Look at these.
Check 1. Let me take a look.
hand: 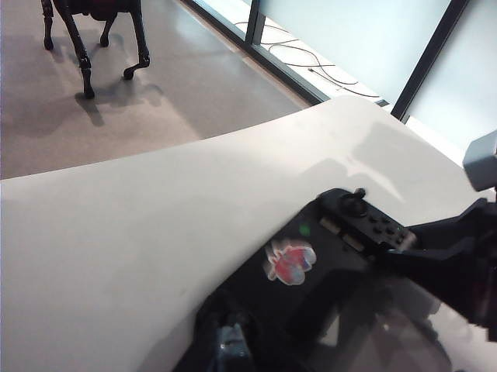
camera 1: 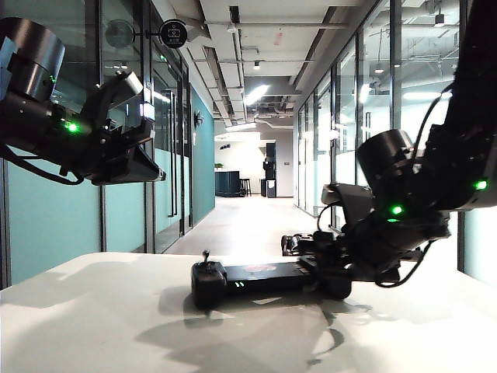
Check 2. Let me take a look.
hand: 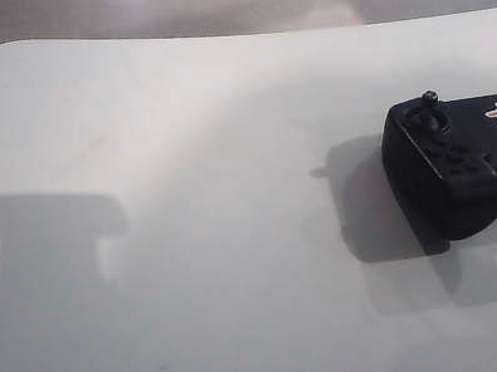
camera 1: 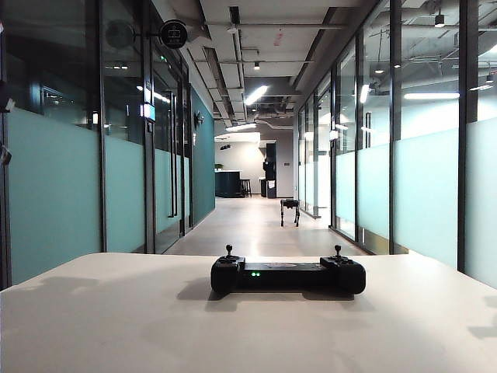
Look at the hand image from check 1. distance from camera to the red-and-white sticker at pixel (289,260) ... 31 cm
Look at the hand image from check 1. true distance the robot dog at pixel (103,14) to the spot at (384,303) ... 152 cm
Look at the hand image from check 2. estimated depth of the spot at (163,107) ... 44 cm
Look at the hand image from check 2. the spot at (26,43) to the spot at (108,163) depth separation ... 9 cm
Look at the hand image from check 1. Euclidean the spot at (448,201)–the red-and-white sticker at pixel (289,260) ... 26 cm
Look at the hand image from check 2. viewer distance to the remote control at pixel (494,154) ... 38 cm
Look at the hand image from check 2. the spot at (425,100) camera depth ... 39 cm
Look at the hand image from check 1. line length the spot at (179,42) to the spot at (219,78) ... 44 cm
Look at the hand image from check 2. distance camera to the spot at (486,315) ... 33 cm
